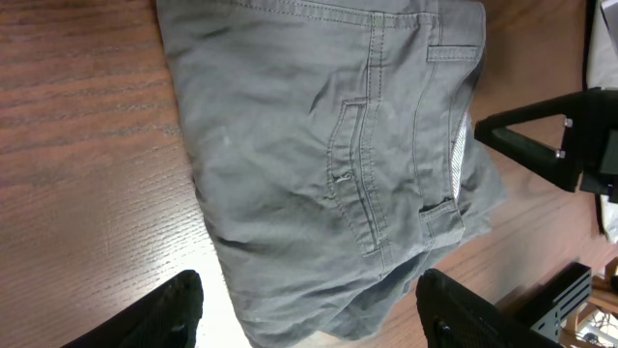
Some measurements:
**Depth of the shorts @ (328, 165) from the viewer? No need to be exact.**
around 25 centimetres

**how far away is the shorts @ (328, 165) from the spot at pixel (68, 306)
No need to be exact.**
around 21 centimetres

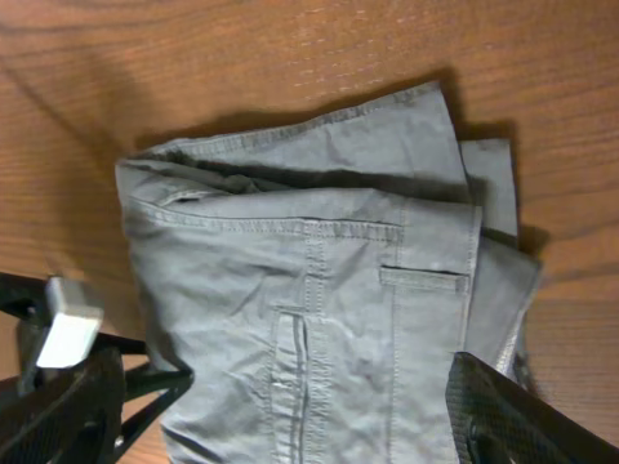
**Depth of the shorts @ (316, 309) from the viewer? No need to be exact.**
around 27 centimetres

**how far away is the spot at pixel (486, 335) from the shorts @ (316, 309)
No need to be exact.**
around 10 centimetres

